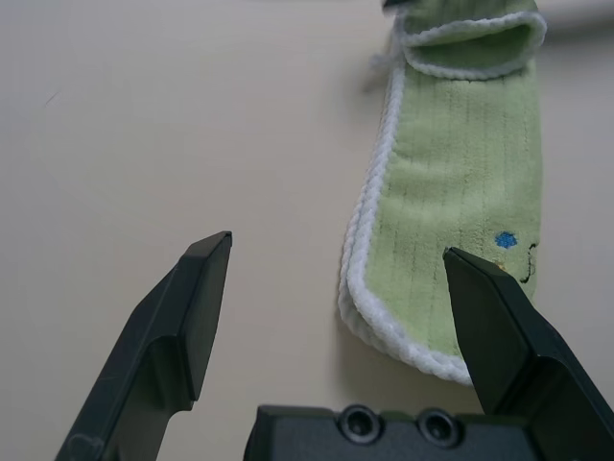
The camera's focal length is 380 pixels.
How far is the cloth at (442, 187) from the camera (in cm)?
21.8
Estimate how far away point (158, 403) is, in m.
0.08
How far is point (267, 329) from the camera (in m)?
0.21
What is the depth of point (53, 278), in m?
0.24
